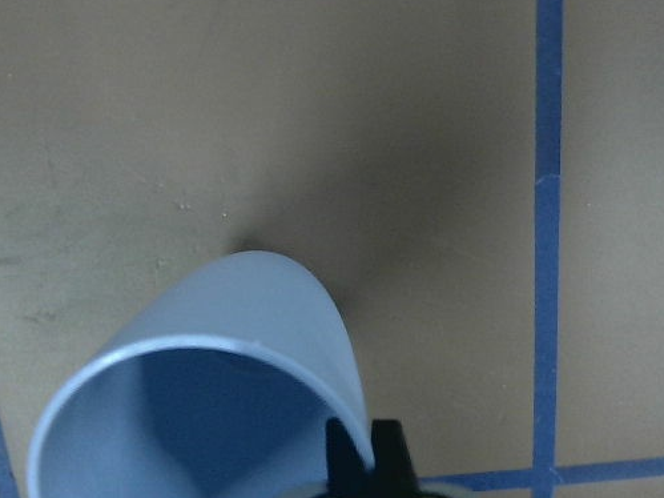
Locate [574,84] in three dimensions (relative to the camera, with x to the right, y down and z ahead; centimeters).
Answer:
(9.2, -6.3, 23.7)

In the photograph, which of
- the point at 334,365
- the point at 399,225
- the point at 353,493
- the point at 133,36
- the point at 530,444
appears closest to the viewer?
the point at 353,493

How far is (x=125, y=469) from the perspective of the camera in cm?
17.5

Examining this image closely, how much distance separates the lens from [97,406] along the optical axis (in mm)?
171

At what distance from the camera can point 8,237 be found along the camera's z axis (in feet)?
0.787

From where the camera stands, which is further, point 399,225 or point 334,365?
point 399,225

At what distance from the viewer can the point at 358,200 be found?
0.244 metres

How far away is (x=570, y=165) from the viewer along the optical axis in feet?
0.805

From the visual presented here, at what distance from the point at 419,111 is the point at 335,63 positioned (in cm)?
3.7

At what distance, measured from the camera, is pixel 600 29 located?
0.232m

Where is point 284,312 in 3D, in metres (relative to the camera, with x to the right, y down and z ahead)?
(-0.013, 0.017, 0.166)

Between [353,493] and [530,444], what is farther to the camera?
[530,444]

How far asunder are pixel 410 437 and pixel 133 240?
0.476 feet

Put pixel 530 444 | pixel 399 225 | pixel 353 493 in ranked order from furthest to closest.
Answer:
pixel 530 444 > pixel 399 225 > pixel 353 493

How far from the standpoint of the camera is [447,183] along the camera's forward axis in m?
0.244

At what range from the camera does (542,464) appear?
0.924 ft

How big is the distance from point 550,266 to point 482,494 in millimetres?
110

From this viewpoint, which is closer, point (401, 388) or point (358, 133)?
point (358, 133)

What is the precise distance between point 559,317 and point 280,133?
0.456 feet

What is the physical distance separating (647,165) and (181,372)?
0.646 ft

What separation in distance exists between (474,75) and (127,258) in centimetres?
15.3

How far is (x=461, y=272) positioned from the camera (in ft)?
0.836

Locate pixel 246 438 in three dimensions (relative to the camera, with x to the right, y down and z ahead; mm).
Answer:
(-30, 66, 218)
